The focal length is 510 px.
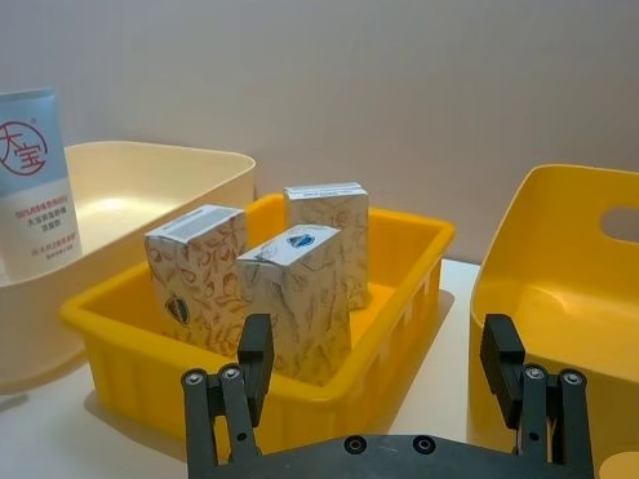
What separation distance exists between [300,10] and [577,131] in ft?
0.934

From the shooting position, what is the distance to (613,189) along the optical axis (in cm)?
40.1

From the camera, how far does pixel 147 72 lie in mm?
607

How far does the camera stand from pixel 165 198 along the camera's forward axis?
64.1 cm

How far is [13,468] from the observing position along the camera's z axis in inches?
11.29

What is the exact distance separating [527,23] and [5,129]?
1.337 feet

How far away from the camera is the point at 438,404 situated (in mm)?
330

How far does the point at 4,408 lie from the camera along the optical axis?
1.076 feet

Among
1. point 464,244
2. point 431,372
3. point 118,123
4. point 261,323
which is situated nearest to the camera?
point 261,323

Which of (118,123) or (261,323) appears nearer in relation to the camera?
(261,323)

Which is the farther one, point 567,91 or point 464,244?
point 464,244

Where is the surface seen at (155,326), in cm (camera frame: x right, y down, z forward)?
(-11.3, 6.0, 35.8)

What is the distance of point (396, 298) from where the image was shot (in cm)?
30.7

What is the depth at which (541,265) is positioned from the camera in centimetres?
44.6

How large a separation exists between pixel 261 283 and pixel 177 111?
1.301ft

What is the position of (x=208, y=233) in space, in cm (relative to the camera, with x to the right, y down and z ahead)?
(-6.9, -0.4, 32.0)

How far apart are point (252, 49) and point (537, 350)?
1.318 feet

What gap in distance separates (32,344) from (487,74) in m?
0.410

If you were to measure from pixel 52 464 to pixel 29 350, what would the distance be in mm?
79

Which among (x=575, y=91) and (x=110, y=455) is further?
(x=575, y=91)

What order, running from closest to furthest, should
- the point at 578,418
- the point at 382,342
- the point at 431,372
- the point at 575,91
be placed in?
1. the point at 578,418
2. the point at 382,342
3. the point at 431,372
4. the point at 575,91

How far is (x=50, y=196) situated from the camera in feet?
1.278

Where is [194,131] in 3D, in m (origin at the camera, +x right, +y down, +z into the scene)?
(-0.148, -0.129, 0.610)
